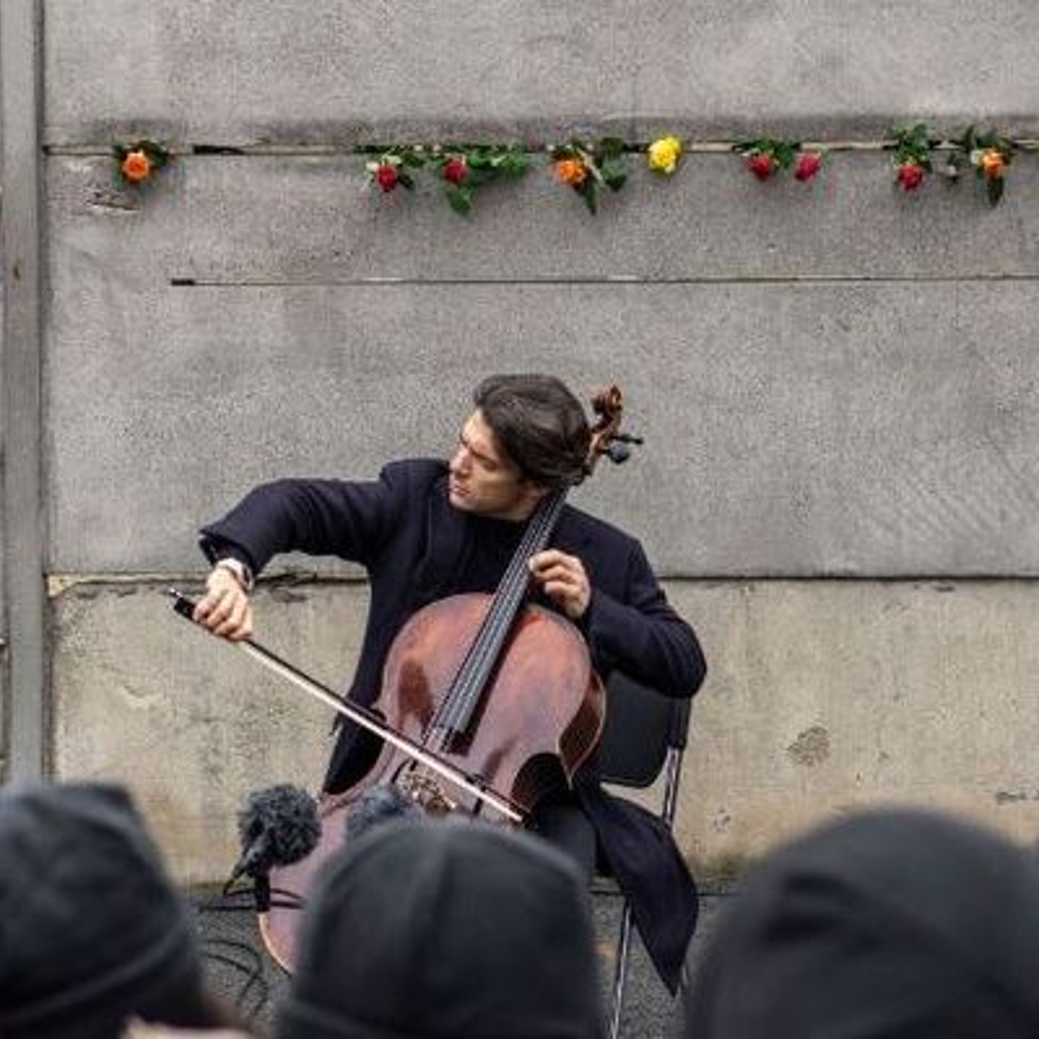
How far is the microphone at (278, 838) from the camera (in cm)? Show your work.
Edges: (310, 793), (255, 908)
Actual size parallel to the image plane ≈ 20.0 cm
Apparent size = √((310 - 255)² + (908 - 793)²) = 127 px
Focal length ≈ 4940 px
Depth = focal length × actual size / apparent size = 4940 × 20.0 / 127 = 778.0 cm
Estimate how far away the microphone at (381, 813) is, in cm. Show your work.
Edges: (344, 835), (420, 809)
Actual size parallel to the image plane ≈ 12.7 cm
Apparent size = √((420 - 344)² + (835 - 809)²) = 80 px
Depth = focal length × actual size / apparent size = 4940 × 12.7 / 80 = 784.2 cm
